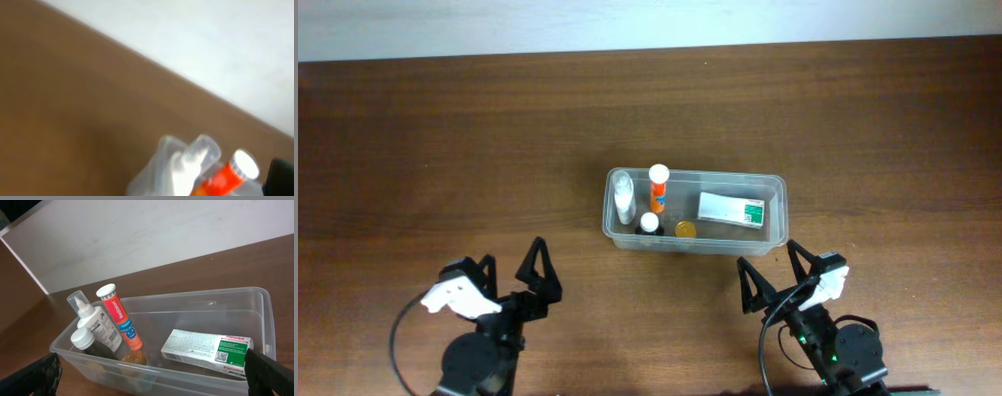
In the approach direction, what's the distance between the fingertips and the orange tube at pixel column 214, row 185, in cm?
17.7 cm
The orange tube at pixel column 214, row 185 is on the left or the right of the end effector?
right
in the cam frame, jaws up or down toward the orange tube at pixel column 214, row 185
down
